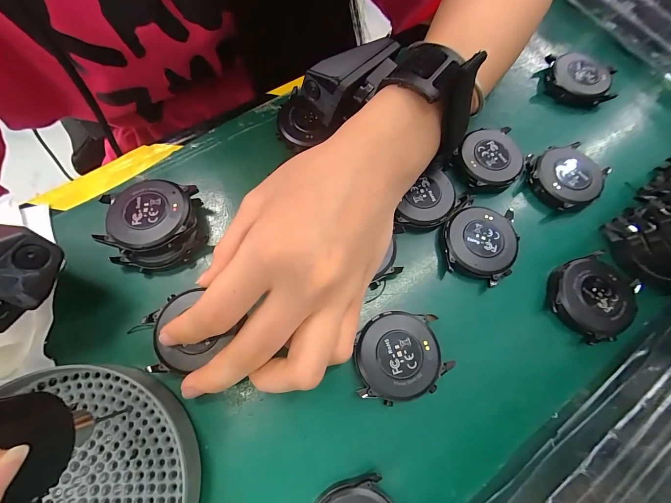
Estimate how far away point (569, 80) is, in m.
0.23
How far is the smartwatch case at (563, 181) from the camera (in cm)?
20.8
